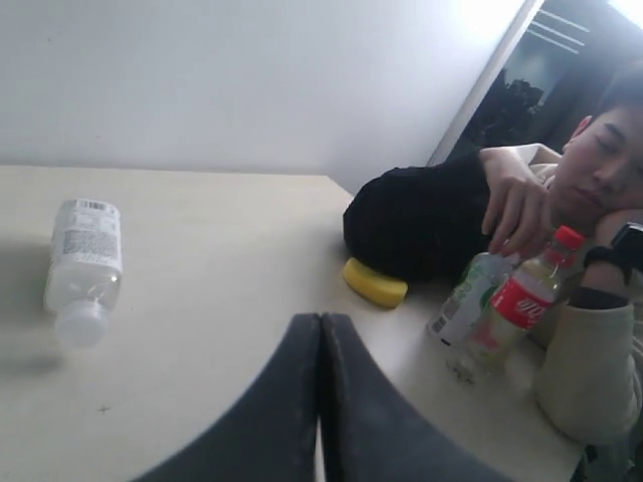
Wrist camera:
[request] If the gripper is at the image centre, which way, right or left, must it move in the image to get away from the Coca-Cola bottle @ <518, 303>?
[reply] left
[request] Someone told to hand over the left one of the white-label bottle @ <85, 268> and the Coca-Cola bottle @ <518, 303>, as seen in this photo, gives the white-label bottle @ <85, 268>. Was that wrong?
[reply] no
